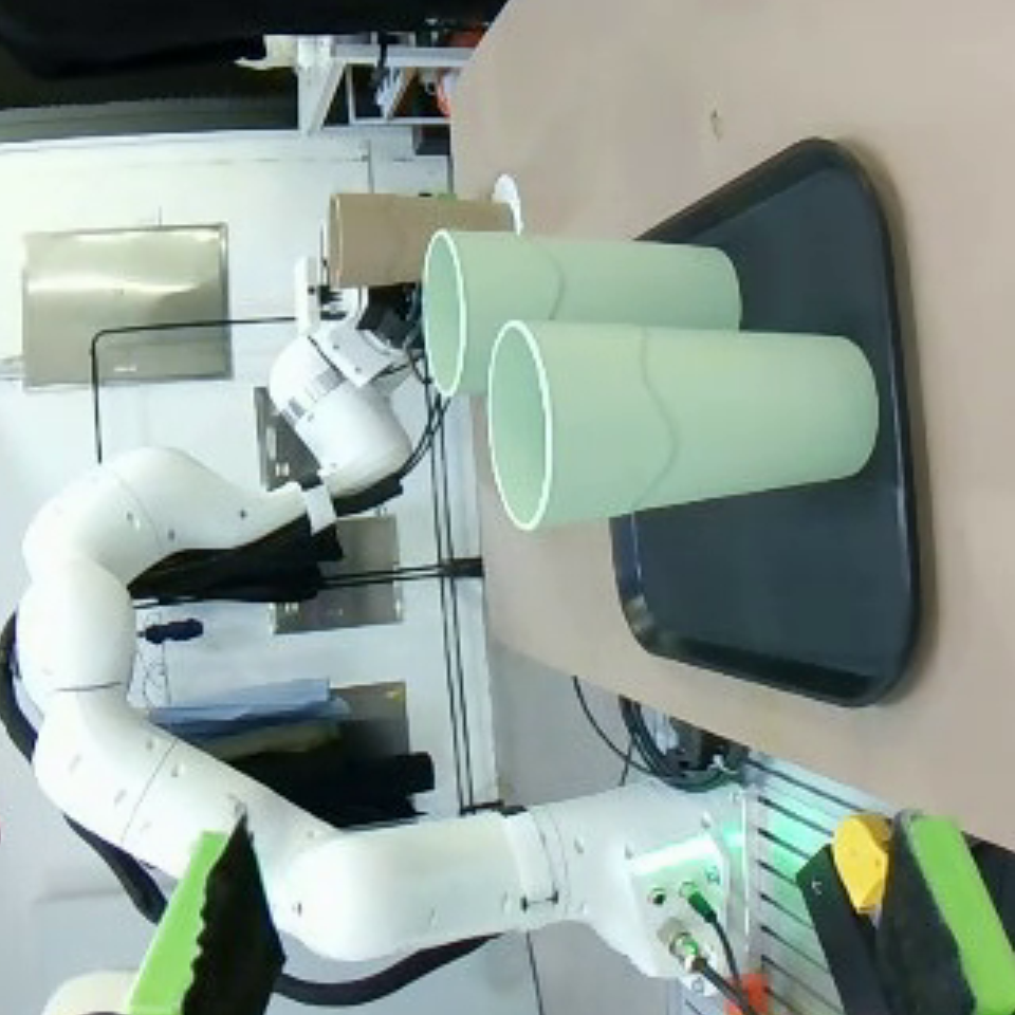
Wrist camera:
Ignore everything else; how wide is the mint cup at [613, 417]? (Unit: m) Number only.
0.071
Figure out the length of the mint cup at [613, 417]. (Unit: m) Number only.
0.172
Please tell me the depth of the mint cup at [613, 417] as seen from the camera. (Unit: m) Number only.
0.445
